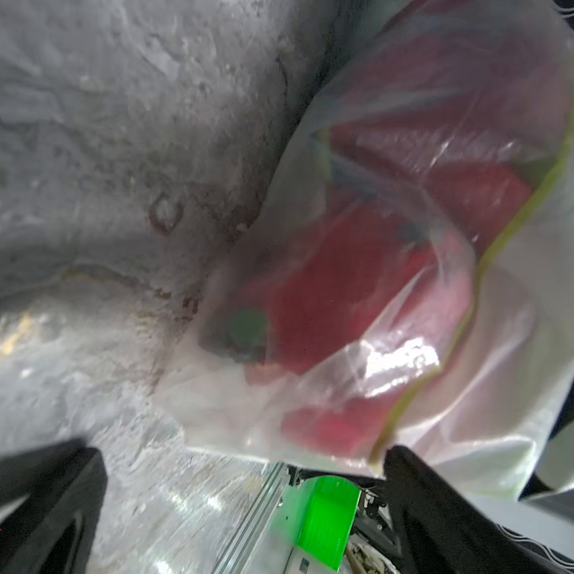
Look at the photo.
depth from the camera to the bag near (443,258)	9.3 cm.
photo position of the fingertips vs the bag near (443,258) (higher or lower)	Lower.
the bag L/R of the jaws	Right.
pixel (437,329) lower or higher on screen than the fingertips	Higher.
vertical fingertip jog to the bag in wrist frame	Up 5.1 cm.
